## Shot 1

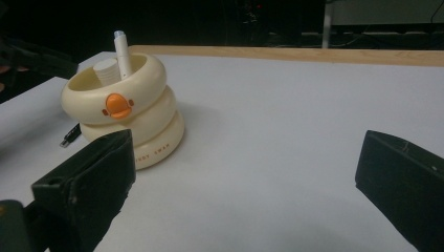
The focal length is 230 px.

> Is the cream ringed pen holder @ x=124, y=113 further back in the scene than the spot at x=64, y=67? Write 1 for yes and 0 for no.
0
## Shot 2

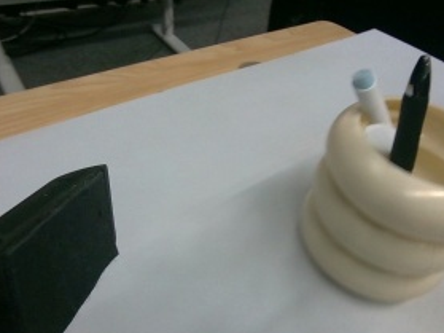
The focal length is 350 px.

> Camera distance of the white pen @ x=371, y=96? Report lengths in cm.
17.8
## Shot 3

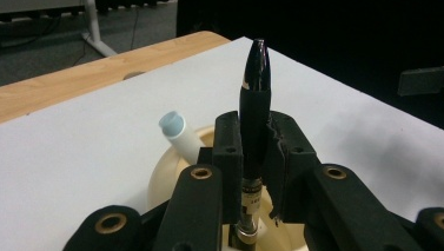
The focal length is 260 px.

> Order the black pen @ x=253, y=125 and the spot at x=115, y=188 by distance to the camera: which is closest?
black pen @ x=253, y=125
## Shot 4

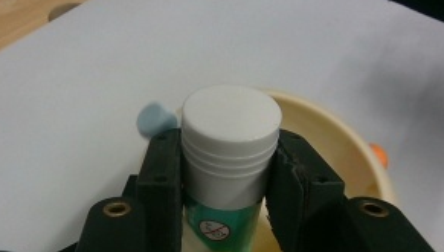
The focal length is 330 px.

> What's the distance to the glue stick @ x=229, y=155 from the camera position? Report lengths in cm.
8.1
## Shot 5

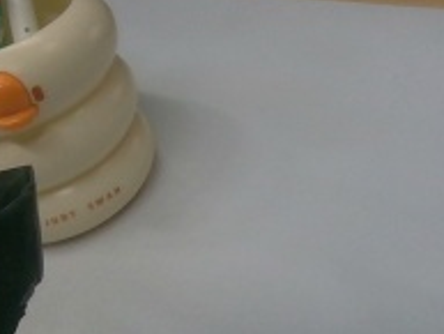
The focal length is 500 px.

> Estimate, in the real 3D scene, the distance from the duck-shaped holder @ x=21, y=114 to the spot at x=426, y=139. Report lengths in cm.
19.2
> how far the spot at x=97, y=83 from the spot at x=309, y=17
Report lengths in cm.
21.8
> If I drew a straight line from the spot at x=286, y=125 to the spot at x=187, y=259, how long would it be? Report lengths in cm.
10.1
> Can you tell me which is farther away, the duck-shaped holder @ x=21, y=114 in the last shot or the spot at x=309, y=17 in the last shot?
spot at x=309, y=17 in the last shot
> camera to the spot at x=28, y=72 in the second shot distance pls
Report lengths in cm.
152.0
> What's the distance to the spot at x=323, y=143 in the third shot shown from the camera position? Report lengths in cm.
31.7
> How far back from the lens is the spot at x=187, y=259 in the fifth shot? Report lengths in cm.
22.5
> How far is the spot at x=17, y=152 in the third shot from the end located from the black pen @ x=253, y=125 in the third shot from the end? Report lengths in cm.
24.9
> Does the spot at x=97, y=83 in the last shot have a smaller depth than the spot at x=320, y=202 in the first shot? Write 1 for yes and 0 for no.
0
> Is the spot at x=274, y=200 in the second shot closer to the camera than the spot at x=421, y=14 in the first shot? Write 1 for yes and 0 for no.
1
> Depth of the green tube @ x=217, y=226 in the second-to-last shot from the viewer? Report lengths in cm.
9.1
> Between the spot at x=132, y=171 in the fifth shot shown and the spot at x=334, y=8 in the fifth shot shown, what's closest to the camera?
spot at x=132, y=171 in the fifth shot shown
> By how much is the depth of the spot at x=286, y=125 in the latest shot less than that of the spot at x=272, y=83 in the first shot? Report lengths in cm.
5.2
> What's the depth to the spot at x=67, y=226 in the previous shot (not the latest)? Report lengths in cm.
18.9
